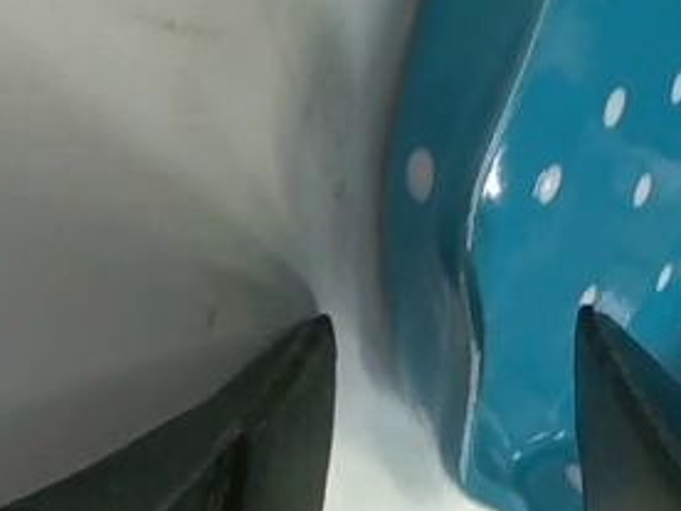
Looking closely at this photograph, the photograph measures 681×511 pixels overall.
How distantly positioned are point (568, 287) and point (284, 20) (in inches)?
3.94

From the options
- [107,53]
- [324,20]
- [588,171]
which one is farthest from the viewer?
[588,171]

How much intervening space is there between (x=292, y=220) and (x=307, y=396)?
31 mm

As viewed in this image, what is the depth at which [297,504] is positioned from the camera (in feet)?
0.37

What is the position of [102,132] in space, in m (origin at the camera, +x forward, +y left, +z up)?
(0.111, 0.026, 0.014)

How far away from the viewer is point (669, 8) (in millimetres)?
188

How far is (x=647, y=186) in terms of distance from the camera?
211 mm

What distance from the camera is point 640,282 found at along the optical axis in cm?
22.6

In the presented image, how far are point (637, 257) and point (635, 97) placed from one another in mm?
44

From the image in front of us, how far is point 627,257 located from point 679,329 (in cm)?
4.9

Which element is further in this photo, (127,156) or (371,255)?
(371,255)

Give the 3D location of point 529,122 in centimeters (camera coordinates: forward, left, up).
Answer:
(16.5, -3.3, 2.3)

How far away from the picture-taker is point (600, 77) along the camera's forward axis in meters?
0.18

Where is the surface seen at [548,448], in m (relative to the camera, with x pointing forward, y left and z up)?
(0.213, -0.046, -0.043)

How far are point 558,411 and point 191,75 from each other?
0.13m

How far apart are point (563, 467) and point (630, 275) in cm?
4.7

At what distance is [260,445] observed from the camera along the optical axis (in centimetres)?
9.7

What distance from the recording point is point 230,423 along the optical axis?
0.10 meters

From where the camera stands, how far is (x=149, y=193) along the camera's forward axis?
0.12 meters

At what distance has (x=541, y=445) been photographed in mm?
210

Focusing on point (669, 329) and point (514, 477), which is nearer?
point (514, 477)

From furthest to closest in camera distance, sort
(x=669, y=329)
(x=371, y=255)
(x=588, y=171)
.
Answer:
(x=669, y=329) → (x=588, y=171) → (x=371, y=255)

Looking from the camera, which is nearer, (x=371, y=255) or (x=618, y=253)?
(x=371, y=255)
